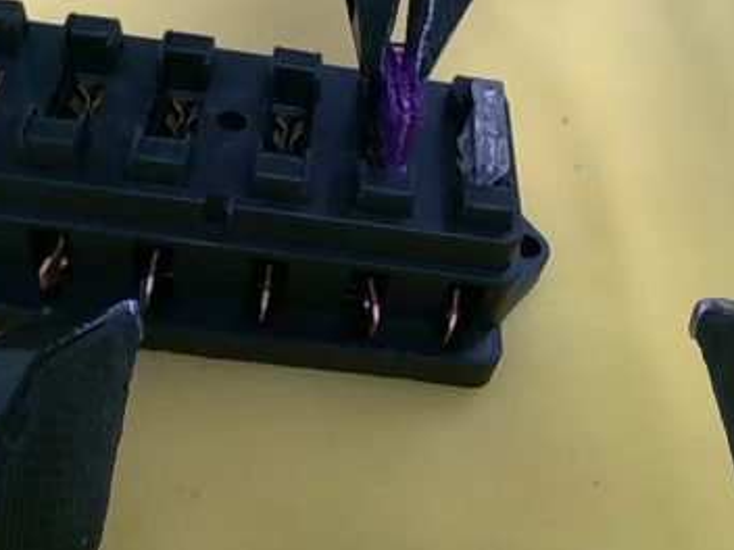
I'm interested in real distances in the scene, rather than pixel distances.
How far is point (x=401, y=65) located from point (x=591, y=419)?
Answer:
About 6.4 cm
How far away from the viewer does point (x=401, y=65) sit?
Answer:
About 12.6 cm
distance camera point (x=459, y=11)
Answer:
About 12.0 cm
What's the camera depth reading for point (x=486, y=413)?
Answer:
About 13.3 cm
